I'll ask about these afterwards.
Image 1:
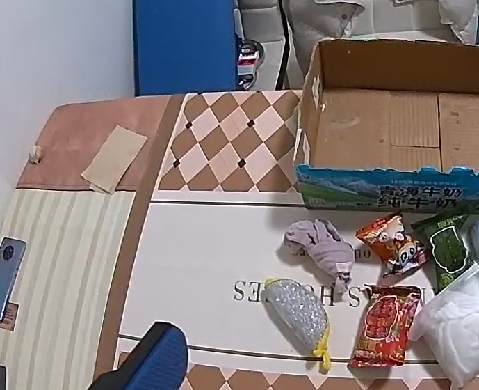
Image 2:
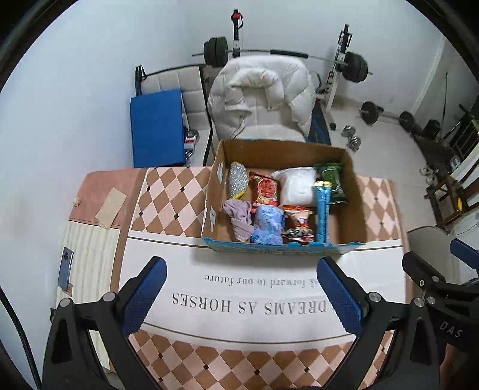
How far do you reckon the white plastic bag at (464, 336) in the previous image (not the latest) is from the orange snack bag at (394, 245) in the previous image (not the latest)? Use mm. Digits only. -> 157
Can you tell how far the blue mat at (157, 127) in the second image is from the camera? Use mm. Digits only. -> 901
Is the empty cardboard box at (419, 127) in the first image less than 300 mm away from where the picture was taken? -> No.
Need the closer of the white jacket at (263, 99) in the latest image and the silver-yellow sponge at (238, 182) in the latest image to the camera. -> silver-yellow sponge
